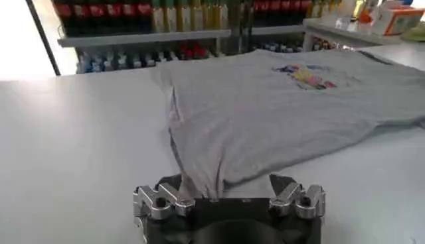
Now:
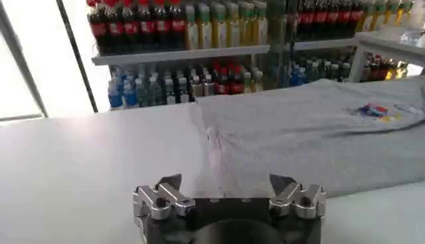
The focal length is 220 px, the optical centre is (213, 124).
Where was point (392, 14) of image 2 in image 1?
[335, 5]
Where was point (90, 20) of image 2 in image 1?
[54, 1]
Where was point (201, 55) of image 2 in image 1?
[168, 38]
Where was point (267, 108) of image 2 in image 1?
[213, 69]
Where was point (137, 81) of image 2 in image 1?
[105, 63]
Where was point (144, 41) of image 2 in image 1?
[110, 24]
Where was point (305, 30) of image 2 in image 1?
[262, 17]
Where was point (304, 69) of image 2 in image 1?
hidden
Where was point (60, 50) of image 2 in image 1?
[20, 33]
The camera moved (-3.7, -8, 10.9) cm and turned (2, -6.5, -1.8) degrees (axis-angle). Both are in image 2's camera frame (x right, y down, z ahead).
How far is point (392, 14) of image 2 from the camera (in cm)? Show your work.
In image 1: (335, 5)
Lens distortion: small
With the camera's turn undone = (335, 5) rotated by (-2, 6.5, 1.8) degrees = (371, 11)
Parallax in x = 371 − 392 = -21 px
Pixels from centre = 371 − 213 = 158 px
Depth = (focal length × move right − pixels from centre × move ahead) / parallax = (220 × (-3.7) − 158 × 10.9) / (-21) = (-814 − 1722.2) / (-21) = -2536.2 / (-21) = 120.8 cm
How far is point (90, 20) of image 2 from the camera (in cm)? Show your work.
In image 1: (54, 1)
Lens distortion: small
With the camera's turn undone = (54, 1) rotated by (-2, 6.5, 1.8) degrees = (95, 15)
Parallax in x = 95 − 90 = 5 px, too small to triangulate
Depth by eye ≈ 97.0 cm
